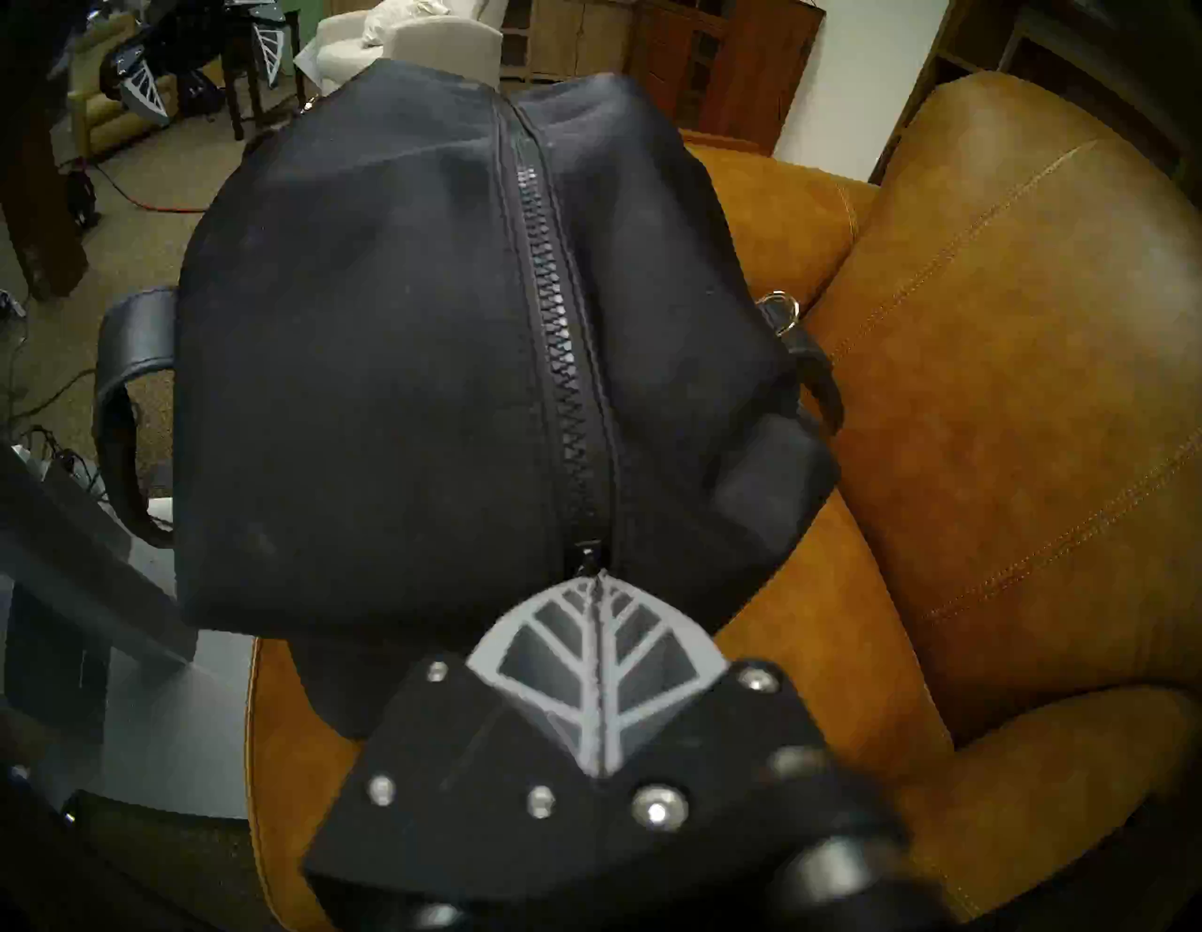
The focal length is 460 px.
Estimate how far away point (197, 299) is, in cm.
12.5
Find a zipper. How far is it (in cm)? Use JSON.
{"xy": [552, 296], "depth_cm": 13.1}
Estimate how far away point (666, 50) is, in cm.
233.3
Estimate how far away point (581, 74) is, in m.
3.099
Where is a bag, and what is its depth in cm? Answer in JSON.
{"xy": [481, 367], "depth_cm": 12.4}
